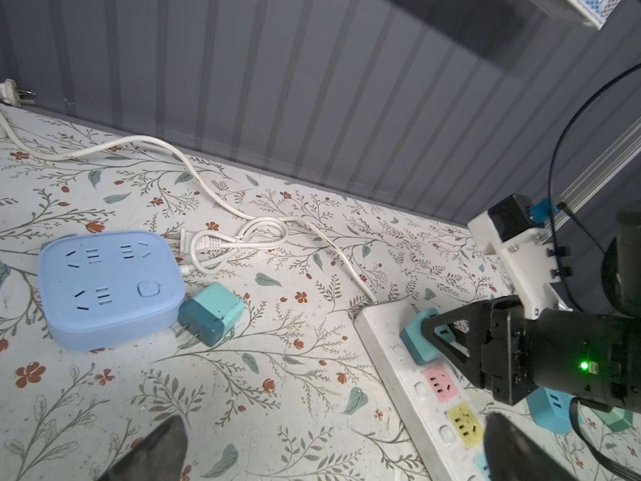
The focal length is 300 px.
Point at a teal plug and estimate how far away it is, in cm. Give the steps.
Location: (210, 313)
Edge pixels: (193, 297), (230, 328)
Span in the image = √((230 − 193)² + (328 − 297)²) = 48 px
Physical span ≈ 4.3 cm
Depth = focal length × physical span / span in the image = 300 × 4.3 / 48 = 26.9 cm
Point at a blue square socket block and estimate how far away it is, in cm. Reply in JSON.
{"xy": [546, 402], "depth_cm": 37.8}
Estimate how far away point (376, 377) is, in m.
0.335
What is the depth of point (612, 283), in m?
0.188
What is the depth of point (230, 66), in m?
0.435
